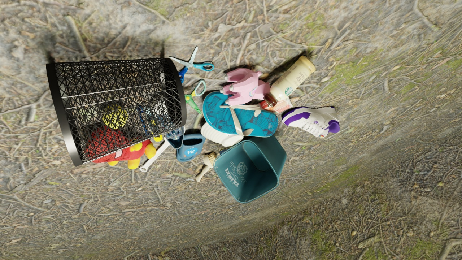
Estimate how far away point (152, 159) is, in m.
1.177
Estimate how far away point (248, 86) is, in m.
0.901
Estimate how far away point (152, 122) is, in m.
0.999
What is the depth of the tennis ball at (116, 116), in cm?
87.4
